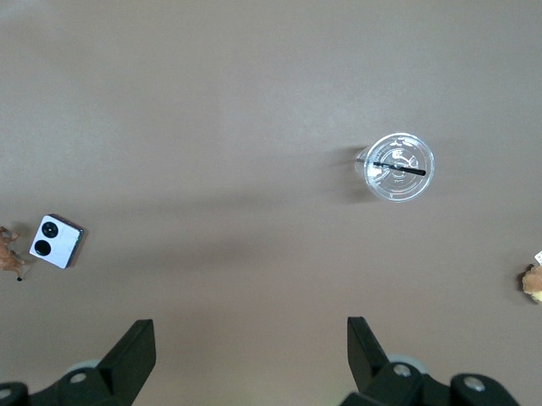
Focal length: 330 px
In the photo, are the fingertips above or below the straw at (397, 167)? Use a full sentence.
The fingertips appear below the straw at (397, 167) in the photo.
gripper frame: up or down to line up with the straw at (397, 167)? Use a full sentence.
To aim directly at the straw at (397, 167), the end effector must shift, in its own frame, up.
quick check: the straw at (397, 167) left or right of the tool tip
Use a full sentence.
Horizontally, the straw at (397, 167) is offset from the gripper to the right.
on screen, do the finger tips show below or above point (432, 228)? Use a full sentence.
The finger tips appear below point (432, 228) in the photo.
